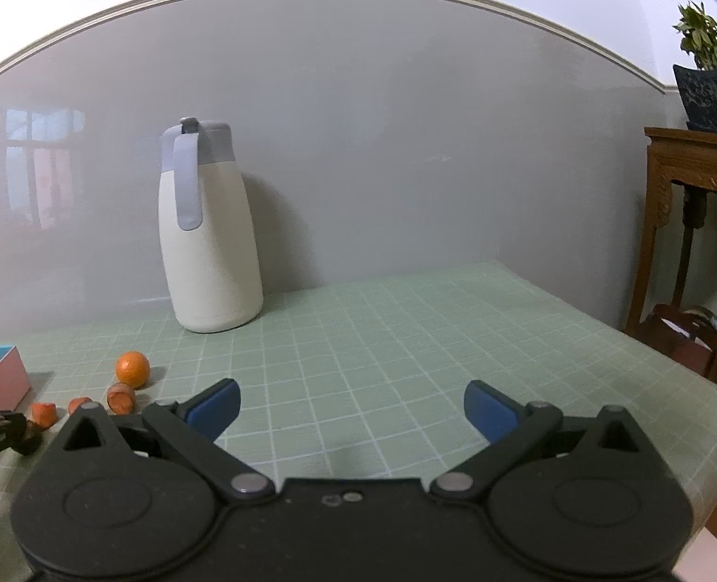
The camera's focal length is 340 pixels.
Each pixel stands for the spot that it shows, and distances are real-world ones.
**distance from the point at [306, 296] to the point at [188, 459]?**
47 cm

**distance from the point at [316, 317] to the point at [345, 44]?**
43 cm

**distance from the point at [340, 372] to the point at [222, 151]?**
29 cm

**Which is farther from the spot the photo was taken from, the point at [306, 296] or the point at [340, 372]?**
the point at [306, 296]

**How far away from the viewer does the point at [188, 459] sit?**
6 cm

**Which object, the point at [222, 151] or the point at [316, 317], has more distance to the camera?**
the point at [316, 317]

**What's the camera depth reading for the point at [345, 44]?**
45 cm

